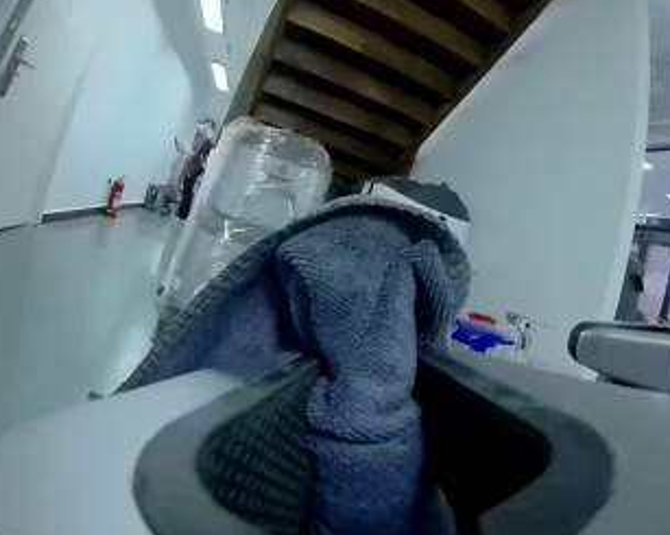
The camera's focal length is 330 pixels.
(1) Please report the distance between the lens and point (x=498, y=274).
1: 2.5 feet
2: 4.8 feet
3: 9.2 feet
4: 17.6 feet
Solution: 2
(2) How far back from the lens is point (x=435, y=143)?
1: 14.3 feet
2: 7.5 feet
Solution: 2
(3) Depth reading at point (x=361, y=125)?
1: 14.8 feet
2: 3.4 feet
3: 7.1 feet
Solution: 3
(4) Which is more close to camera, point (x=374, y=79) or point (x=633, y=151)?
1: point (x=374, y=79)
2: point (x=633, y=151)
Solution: 2
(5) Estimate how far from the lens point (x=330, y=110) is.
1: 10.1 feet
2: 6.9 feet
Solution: 2
